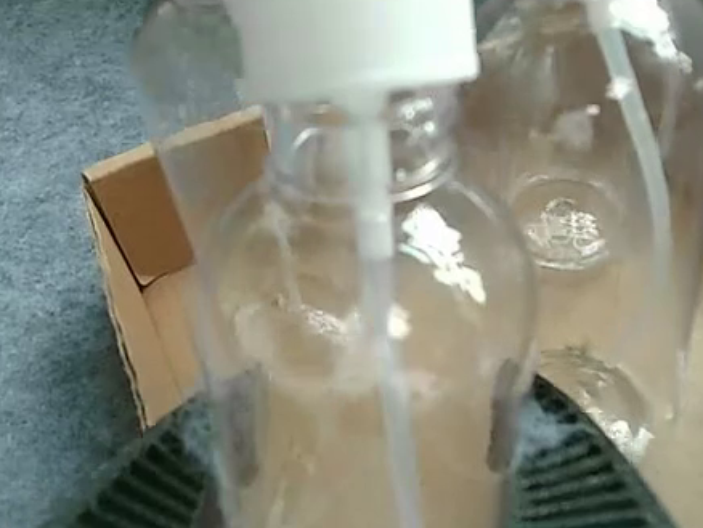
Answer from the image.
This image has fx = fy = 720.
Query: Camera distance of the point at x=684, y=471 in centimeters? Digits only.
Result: 17.0
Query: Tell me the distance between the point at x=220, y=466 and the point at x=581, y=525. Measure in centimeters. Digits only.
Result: 5.1
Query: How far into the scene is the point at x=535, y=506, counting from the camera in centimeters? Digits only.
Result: 9.7
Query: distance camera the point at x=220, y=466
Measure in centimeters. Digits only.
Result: 10.8
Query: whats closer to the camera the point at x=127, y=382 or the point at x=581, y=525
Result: point at x=581, y=525
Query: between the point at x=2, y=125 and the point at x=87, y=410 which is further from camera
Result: point at x=2, y=125
